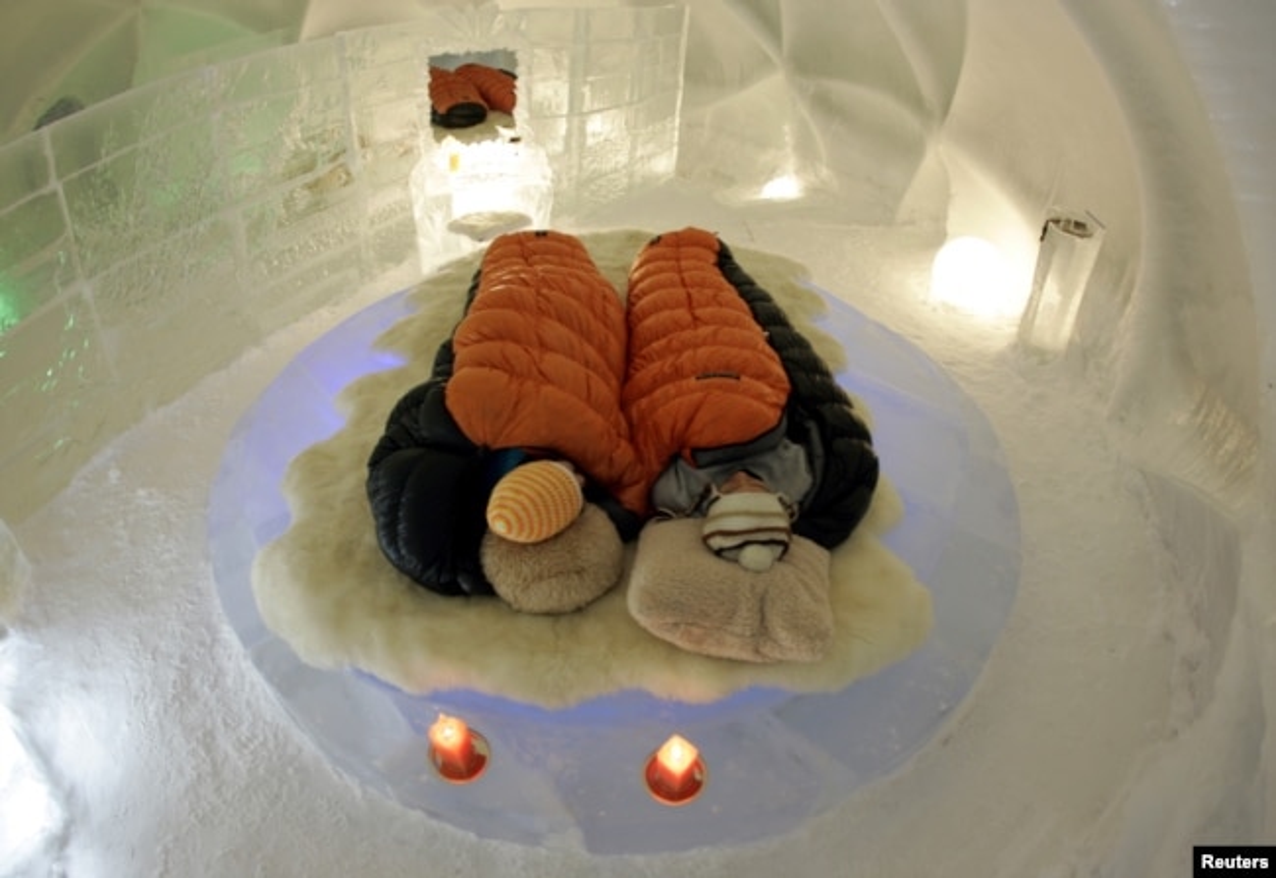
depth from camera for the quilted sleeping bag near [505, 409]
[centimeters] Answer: The camera is separated from the quilted sleeping bag near [505, 409] by 333.4 cm.
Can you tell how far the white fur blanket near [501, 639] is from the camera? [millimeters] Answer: From where the picture was taken, the white fur blanket near [501, 639] is about 3163 mm away.
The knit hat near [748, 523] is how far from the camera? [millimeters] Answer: Relative to the camera, the knit hat near [748, 523] sits at a depth of 3134 mm.
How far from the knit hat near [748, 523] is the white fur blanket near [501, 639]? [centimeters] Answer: The distance separating the white fur blanket near [501, 639] and the knit hat near [748, 523] is roughly 72.0 cm.
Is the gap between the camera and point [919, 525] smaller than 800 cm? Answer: yes
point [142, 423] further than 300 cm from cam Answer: yes
